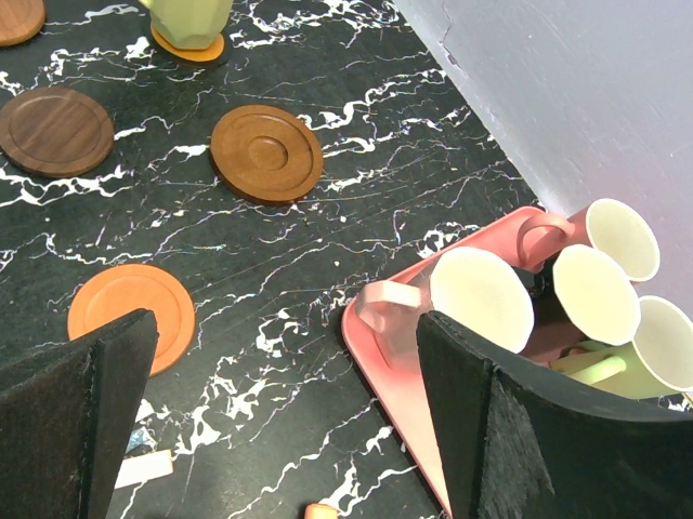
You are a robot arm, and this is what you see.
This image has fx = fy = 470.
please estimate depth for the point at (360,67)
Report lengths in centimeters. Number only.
55.7
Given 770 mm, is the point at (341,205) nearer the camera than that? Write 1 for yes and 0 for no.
1
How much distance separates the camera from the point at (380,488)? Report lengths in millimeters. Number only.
367
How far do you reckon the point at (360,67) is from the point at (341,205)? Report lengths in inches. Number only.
7.8
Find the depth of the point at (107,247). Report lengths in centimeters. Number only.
35.8
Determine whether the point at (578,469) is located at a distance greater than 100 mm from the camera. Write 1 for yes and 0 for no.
0
